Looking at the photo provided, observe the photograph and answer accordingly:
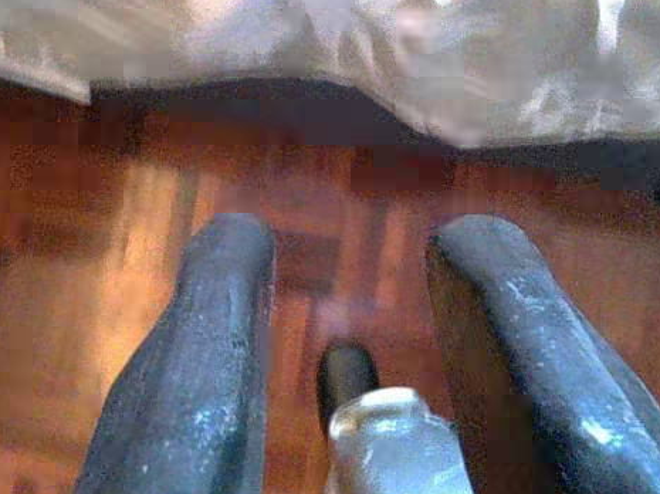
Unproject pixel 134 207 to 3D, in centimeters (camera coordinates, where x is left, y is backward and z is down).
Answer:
(23.5, -67.6, -4.7)

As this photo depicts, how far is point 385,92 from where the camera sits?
1.303ft

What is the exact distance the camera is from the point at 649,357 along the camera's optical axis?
74.7 cm

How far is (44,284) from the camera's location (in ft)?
2.191

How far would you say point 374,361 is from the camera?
0.703m

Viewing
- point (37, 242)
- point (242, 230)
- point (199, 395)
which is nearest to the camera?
point (199, 395)

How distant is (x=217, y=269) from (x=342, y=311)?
629mm

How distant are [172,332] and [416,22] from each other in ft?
0.929

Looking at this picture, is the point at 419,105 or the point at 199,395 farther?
the point at 419,105

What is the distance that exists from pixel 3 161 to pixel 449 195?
1.781ft

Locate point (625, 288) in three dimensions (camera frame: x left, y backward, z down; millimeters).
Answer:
(-375, -741, 53)

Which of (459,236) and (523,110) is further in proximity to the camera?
(523,110)

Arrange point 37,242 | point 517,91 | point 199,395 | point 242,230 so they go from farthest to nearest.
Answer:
point 37,242, point 517,91, point 242,230, point 199,395

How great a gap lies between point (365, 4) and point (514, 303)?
0.872ft

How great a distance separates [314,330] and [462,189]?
0.824 feet

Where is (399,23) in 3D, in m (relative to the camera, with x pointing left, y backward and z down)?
(-0.038, -0.310, -0.123)

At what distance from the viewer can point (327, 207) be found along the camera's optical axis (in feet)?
2.291

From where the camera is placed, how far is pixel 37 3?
330 millimetres

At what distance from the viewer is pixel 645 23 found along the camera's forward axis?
302mm

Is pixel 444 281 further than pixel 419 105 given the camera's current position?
No

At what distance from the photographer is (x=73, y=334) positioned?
0.670 metres

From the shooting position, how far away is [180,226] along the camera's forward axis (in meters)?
0.682
